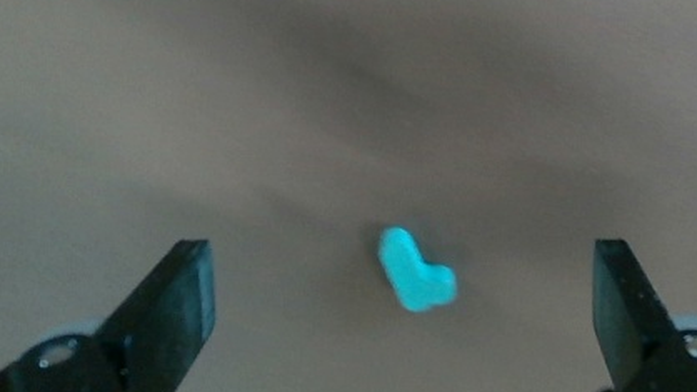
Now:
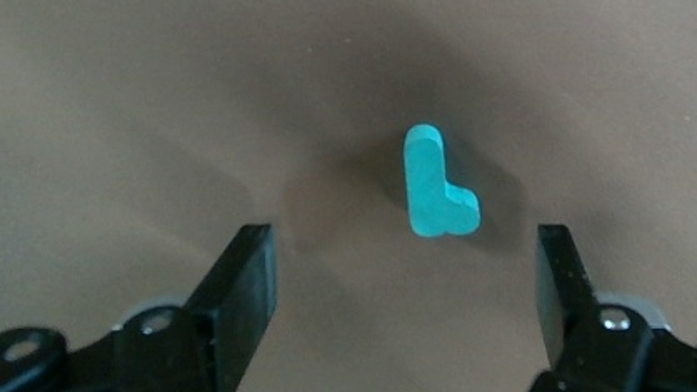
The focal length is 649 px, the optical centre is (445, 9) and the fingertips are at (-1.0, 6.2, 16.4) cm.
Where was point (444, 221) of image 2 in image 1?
[423, 296]
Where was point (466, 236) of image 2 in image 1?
[446, 304]
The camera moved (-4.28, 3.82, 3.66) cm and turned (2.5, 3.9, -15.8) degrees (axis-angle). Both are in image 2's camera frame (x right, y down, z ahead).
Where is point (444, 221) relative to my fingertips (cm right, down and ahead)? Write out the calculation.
Match in image 1: (423, 296)
Lens distortion: small
With the camera's turn undone = (423, 296) rotated by (-2.5, -3.9, 15.8) degrees = (295, 309)
Disparity in x = 295 - 444 = -149 px
Pixels from centre = 295 - 445 = -150 px
Depth = (focal length * move right - pixels from centre * move ahead) / disparity = (649 * (-4.28) - (-150) * 3.66) / (-149) = (-2777.72 - (-549)) / (-149) = -2228.72 / (-149) = 15.0 cm
Right of the camera = (x - centre x) * depth / focal length = (444 - 445) * 15.0 / 649 = 0.0 cm
Down from the camera = (y - centre y) * depth / focal length = (221 - 9) * 15.0 / 649 = 4.9 cm
From the fingertips = (right, down, depth) - fingertips = (0.0, 4.9, 15.0) - (-1.0, 6.2, 16.4) = (1.0, -1.3, -1.4) cm
Is that point where the fingertips would close? maybe
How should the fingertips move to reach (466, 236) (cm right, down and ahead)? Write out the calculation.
Match in image 1: (446, 304)
Lens distortion: small
With the camera's turn undone = (446, 304) rotated by (-2.5, -3.9, 15.8) degrees = (315, 323)
Disparity in x = 315 - 466 = -151 px
Pixels from centre = 315 - 445 = -130 px
Depth = (focal length * move right - pixels from centre * move ahead) / disparity = (649 * (-4.28) - (-130) * 3.66) / (-151) = (-2777.72 - (-475.8)) / (-151) = -2301.92 / (-151) = 15.2 cm
Right of the camera = (x - centre x) * depth / focal length = (466 - 445) * 15.2 / 649 = 0.5 cm
Down from the camera = (y - centre y) * depth / focal length = (236 - 9) * 15.2 / 649 = 5.3 cm
From the fingertips = (right, down, depth) - fingertips = (0.5, 5.3, 15.2) - (-1.0, 6.2, 16.4) = (1.5, -0.9, -1.2) cm
Is that point where the fingertips would close? yes
